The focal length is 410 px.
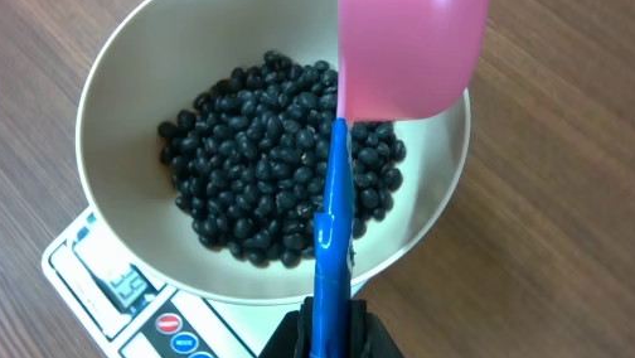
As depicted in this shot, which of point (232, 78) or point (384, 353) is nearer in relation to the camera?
point (384, 353)

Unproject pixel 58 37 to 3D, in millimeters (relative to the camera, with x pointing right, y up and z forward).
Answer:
(-202, 111, 326)

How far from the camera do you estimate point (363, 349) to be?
75 millimetres

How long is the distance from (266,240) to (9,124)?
0.230 m

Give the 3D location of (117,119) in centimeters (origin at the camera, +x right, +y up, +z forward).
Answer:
(-9.5, 2.9, 19.9)

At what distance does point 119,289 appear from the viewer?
0.240 metres

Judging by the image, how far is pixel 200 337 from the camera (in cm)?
22.5

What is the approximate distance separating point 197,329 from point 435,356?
0.444 ft

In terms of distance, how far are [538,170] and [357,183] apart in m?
0.135

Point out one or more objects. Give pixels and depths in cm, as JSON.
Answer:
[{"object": "pink scoop", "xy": [413, 32], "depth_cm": 10.2}]

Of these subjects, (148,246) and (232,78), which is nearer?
(148,246)

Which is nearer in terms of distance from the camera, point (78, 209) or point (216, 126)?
point (216, 126)

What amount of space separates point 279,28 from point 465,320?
0.203 meters

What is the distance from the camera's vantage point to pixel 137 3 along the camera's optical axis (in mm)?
331

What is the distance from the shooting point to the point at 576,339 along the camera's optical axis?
0.748ft

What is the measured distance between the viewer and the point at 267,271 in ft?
0.676

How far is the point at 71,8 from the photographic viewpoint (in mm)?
335

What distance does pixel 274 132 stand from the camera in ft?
0.699
